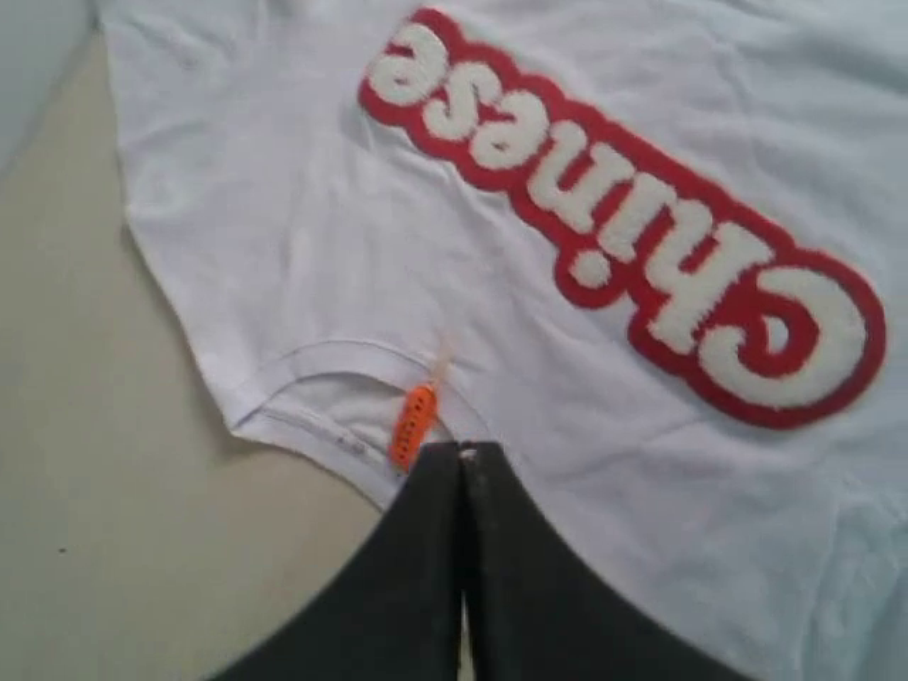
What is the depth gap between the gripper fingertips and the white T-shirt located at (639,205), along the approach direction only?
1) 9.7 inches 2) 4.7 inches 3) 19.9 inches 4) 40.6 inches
1
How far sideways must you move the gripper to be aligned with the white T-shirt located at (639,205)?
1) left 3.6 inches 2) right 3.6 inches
2
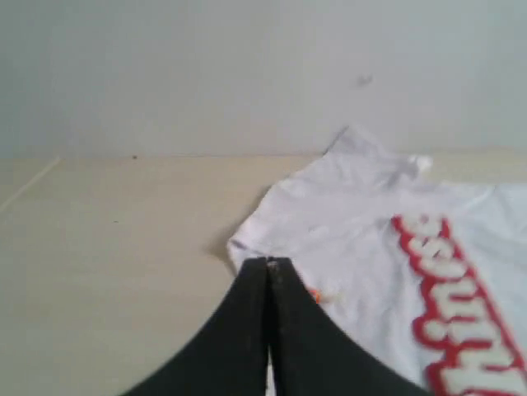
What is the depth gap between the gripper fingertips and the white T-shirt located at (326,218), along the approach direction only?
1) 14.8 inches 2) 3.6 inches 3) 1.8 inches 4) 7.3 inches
1
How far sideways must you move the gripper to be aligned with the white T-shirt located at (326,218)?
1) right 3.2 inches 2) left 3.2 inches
1
